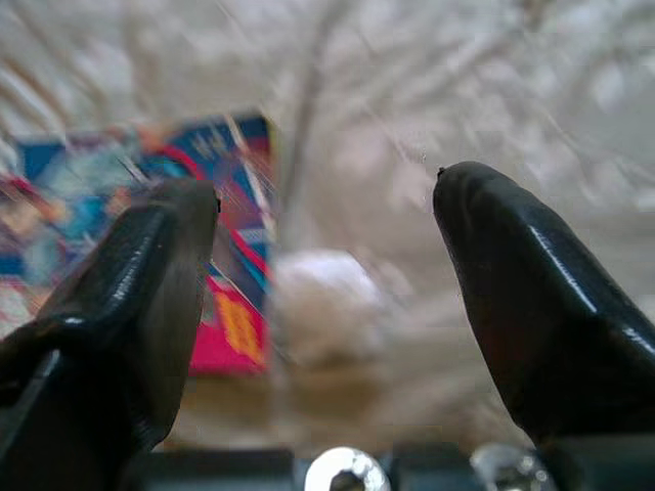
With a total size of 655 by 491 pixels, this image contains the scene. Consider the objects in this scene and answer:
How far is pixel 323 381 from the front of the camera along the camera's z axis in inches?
8.72

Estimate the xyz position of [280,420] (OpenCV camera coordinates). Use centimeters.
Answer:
(-2.7, 10.0, 22.5)

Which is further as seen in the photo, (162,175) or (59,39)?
(59,39)

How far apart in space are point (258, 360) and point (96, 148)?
0.593ft

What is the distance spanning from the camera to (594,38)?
10.53 inches

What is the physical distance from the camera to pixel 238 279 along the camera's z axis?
23.0 cm

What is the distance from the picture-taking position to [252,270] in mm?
230

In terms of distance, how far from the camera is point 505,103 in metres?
0.26

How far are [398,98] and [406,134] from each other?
28 mm

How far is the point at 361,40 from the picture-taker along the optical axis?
28.8 centimetres

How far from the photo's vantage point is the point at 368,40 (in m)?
0.29

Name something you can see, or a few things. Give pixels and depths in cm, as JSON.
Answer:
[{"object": "small white ball", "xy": [321, 303], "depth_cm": 22.3}]

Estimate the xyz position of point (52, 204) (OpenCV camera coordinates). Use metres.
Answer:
(-0.179, -0.023, 0.262)

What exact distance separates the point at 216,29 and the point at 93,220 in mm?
167

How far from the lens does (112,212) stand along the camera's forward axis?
25.4 cm

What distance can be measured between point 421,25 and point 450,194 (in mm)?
246

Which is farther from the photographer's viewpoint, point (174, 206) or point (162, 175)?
point (162, 175)

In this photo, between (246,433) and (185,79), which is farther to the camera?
(185,79)
